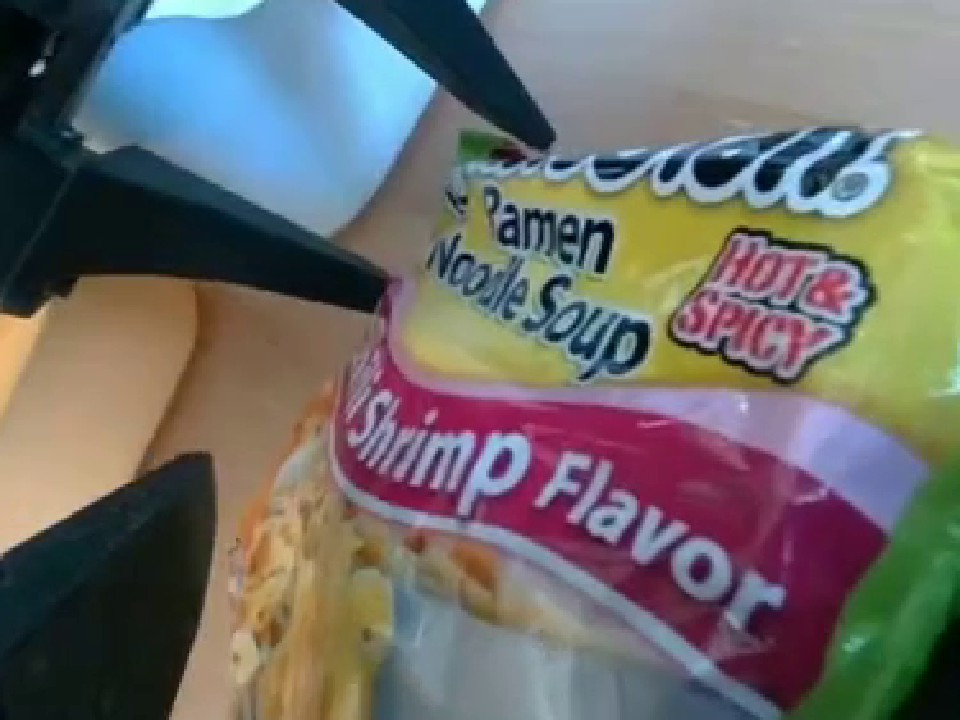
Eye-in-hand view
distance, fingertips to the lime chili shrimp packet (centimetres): 4
